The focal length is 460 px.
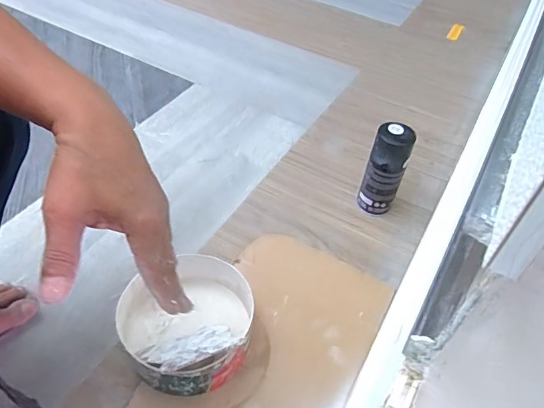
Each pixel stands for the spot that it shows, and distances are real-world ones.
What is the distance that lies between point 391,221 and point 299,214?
0.167 meters

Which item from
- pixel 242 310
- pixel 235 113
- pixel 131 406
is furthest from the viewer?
pixel 235 113

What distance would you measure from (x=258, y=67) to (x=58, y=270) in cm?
93.2

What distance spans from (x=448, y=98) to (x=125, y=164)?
951 mm

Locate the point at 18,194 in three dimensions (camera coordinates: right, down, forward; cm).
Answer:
(-43.9, -1.7, 79.1)

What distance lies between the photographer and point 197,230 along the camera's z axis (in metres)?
0.781

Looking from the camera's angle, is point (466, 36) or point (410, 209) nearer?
point (410, 209)

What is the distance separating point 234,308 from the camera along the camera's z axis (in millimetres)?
681

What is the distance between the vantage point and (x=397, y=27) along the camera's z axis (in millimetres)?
1339

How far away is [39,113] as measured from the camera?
330 millimetres

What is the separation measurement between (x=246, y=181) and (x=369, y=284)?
0.306m

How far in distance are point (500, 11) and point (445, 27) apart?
23.2 cm

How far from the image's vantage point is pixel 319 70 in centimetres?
113.2

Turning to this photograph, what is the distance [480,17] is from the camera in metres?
1.387

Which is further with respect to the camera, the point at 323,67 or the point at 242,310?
the point at 323,67

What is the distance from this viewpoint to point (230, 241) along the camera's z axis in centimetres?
77.2

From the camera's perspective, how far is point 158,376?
0.561 meters

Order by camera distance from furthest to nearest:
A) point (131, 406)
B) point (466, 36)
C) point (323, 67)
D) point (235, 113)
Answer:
point (466, 36) → point (323, 67) → point (235, 113) → point (131, 406)

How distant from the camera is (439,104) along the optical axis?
1.078m

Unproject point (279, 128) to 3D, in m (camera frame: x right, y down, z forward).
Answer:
(0.015, -0.164, 0.987)

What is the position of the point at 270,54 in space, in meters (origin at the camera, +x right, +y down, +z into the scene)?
(-0.003, -0.386, 1.181)

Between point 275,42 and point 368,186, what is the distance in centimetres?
61.7

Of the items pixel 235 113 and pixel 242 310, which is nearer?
pixel 242 310
